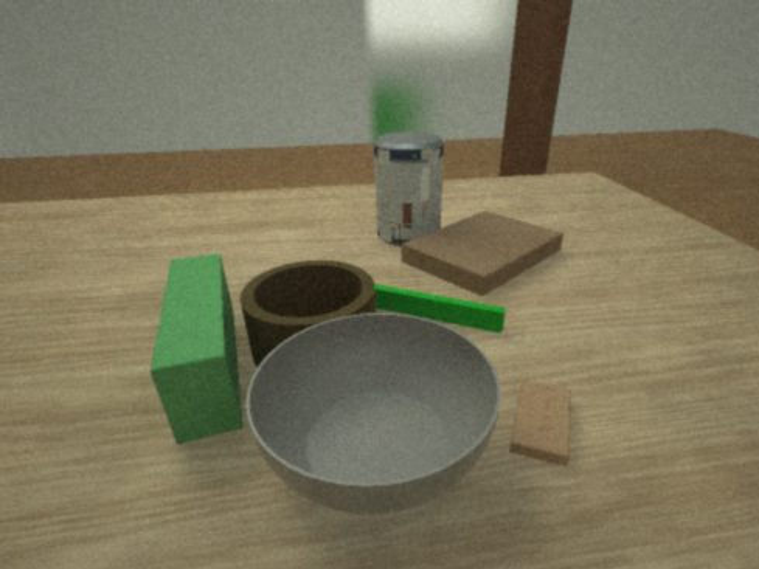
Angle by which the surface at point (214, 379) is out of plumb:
0 deg
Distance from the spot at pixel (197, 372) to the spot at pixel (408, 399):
121 mm
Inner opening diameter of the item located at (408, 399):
122 mm
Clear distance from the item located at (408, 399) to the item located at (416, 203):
216 mm
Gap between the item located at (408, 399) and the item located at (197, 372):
20 mm
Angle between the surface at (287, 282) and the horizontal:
90 deg
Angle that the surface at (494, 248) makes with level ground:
0 deg
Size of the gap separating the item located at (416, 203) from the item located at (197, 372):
189 mm
